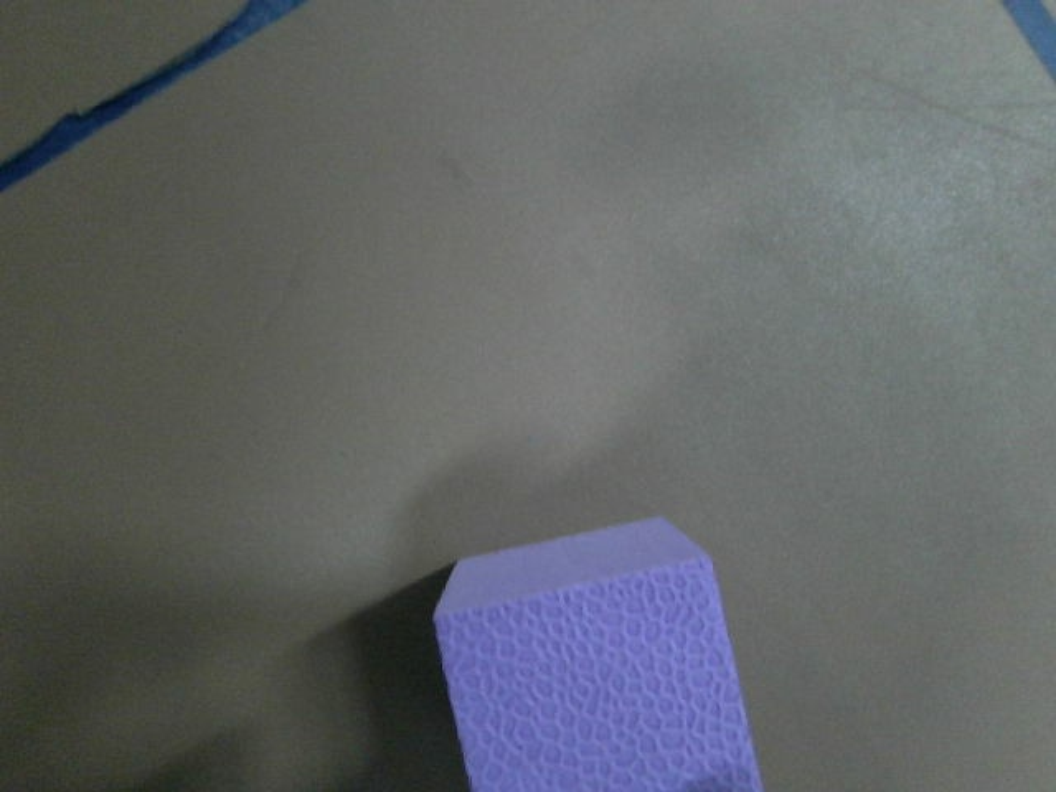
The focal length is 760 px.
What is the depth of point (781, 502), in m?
0.222
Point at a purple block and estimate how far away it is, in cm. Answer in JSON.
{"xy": [584, 644], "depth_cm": 16.0}
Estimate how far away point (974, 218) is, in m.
0.224
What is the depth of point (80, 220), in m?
0.220
